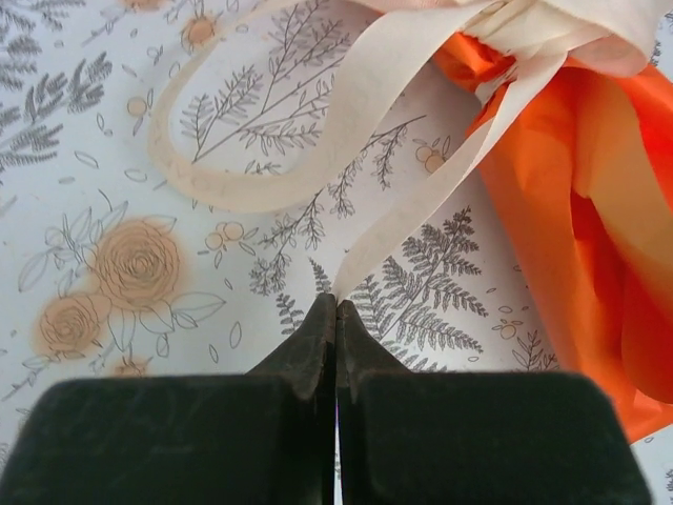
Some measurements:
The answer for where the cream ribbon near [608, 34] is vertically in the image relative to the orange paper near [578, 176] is up.
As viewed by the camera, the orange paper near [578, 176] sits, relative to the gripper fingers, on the right.
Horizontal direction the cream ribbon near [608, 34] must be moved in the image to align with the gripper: left.
